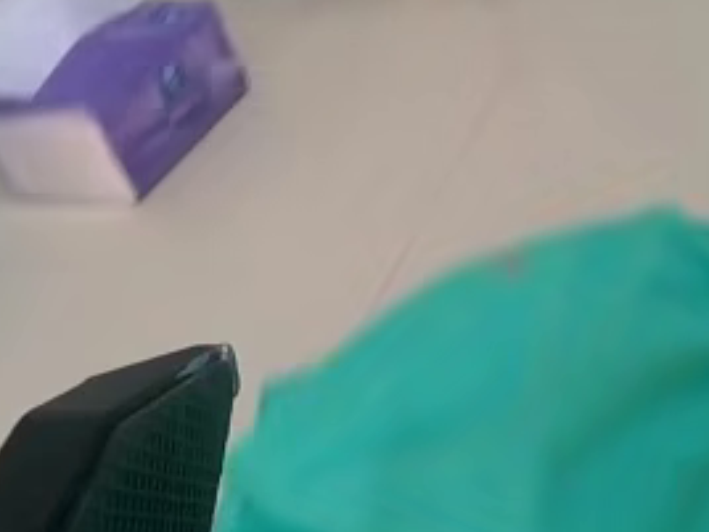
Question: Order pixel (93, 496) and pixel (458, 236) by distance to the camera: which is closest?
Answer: Pixel (93, 496).

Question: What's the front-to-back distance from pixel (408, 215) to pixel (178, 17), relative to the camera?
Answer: Approximately 14.0 centimeters.

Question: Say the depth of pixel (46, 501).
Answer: Approximately 7.2 centimeters.

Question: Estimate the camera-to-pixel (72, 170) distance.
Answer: Approximately 61.4 centimeters.

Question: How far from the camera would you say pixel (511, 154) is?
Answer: Approximately 50.0 centimeters.

